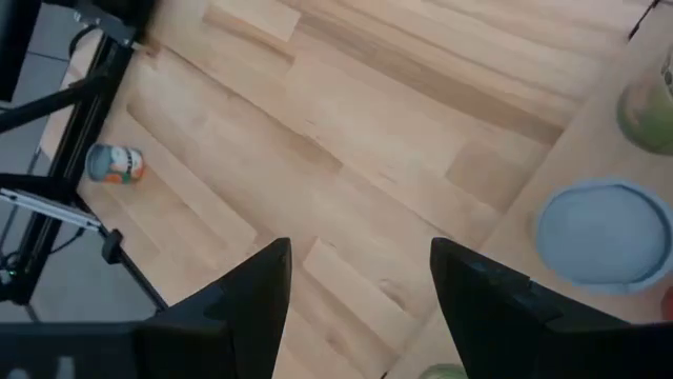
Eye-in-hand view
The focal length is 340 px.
* **the blue-grey-topped can span across:** 5.8cm
